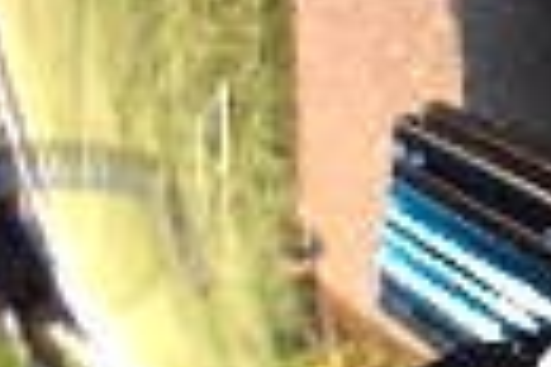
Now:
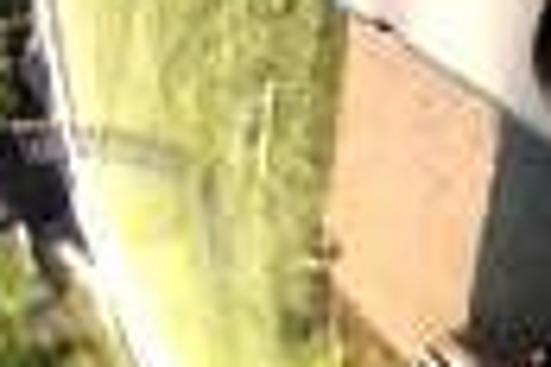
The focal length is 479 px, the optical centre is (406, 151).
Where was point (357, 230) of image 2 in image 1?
[335, 216]
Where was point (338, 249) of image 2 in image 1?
[320, 244]
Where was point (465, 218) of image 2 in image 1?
hidden
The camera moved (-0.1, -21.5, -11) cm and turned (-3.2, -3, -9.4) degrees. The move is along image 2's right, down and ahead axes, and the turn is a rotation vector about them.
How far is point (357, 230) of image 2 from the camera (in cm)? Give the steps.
Match in image 1: (335, 216)
Lens distortion: small
Corrected for the turn = (335, 216) rotated by (3.2, 3, 9.4) degrees = (353, 178)
Parallax in y = 178 − 230 = -52 px
Pixels from centre = 178 − 151 = 27 px
Depth = (focal length × move down − pixels from centre × move ahead) / parallax = (479 × (-21.5) − 27 × (-11)) / (-52) = (-10298.5 − (-297)) / (-52) = -10001.5 / (-52) = 192.3 cm
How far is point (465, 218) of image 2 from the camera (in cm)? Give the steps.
Match in image 1: hidden, so can't triangulate
Depth by eye ≈ 140.5 cm
